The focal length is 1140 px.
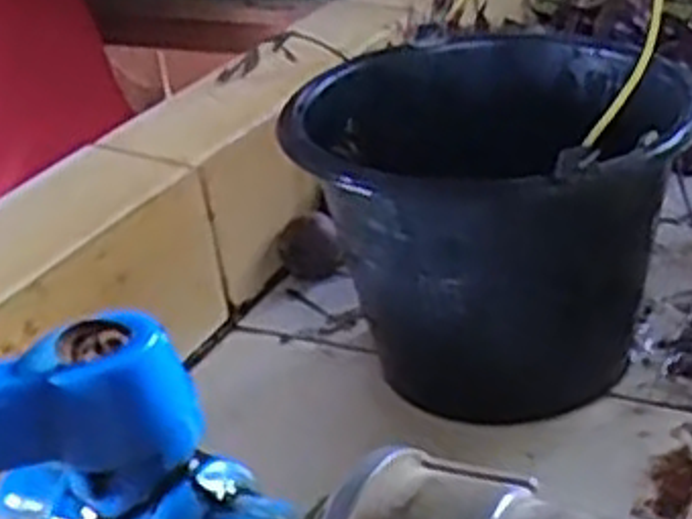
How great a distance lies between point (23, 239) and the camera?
0.773m

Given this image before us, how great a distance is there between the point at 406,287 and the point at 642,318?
0.812ft

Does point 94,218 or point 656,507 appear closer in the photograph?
point 656,507

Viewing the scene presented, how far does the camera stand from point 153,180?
2.768 feet

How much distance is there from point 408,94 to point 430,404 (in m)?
0.230

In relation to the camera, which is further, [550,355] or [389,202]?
[550,355]

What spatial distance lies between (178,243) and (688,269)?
1.359ft

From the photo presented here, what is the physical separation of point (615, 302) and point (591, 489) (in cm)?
12.6

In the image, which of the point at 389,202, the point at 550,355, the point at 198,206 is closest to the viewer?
the point at 389,202

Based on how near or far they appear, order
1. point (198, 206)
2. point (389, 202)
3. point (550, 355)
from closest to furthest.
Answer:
1. point (389, 202)
2. point (550, 355)
3. point (198, 206)

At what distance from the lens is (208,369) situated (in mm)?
890

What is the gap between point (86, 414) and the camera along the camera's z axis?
18.1cm

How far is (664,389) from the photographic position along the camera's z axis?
783 millimetres

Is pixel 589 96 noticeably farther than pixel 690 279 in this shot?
No

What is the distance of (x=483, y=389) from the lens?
2.514 feet

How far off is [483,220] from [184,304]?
0.302 metres

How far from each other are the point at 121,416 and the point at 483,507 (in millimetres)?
59

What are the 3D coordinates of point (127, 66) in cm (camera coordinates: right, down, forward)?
(-45.8, -40.9, 247.8)

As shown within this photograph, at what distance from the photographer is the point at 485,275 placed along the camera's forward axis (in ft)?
2.285

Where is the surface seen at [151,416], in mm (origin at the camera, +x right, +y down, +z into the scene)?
(-30, 25, 183)

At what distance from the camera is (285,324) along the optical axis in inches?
36.24

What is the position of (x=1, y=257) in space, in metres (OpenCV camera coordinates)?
(-0.217, -0.001, 0.756)

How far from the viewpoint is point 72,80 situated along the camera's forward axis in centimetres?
160.3
